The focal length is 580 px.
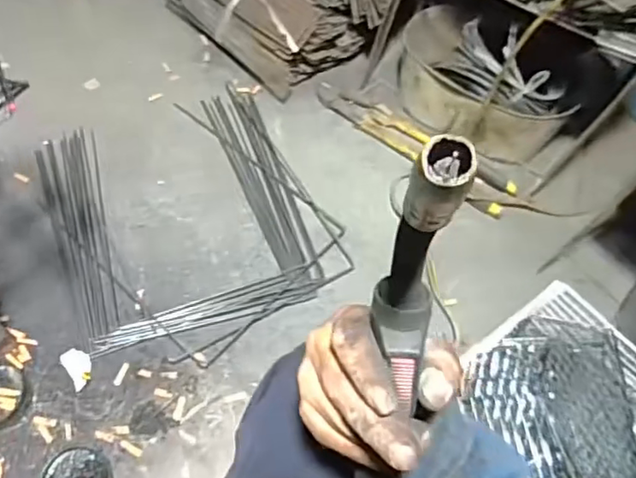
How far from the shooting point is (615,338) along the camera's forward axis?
762mm

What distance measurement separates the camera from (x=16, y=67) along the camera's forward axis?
1.118 metres

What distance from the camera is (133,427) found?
84.0cm

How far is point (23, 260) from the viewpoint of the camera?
36.95 inches

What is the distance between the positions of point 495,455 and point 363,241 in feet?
2.237

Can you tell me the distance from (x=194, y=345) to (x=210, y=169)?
35.6 cm

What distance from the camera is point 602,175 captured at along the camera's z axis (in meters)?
1.347

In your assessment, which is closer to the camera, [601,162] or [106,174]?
[106,174]

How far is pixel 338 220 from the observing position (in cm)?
107.0

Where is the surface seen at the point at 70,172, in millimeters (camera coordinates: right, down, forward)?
(-470, -126, 1046)

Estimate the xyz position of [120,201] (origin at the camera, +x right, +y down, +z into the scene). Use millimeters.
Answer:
(-368, -70, 1041)

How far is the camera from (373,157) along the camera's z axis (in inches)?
45.07

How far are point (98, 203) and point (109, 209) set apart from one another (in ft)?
0.081

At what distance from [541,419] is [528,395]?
0.089 feet

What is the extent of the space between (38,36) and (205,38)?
360mm

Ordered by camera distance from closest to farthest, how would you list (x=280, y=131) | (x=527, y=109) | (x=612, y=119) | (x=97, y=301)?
(x=97, y=301)
(x=527, y=109)
(x=280, y=131)
(x=612, y=119)

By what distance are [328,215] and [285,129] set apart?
0.209 metres

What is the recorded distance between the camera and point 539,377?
2.237 feet

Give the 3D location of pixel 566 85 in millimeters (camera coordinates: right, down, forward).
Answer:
(418, -264, 1076)

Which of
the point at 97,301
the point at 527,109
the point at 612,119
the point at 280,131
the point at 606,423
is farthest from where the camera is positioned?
the point at 612,119

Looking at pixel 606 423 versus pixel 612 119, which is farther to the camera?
pixel 612 119

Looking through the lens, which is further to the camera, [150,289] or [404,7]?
[404,7]

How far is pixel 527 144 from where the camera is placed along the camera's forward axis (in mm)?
1133
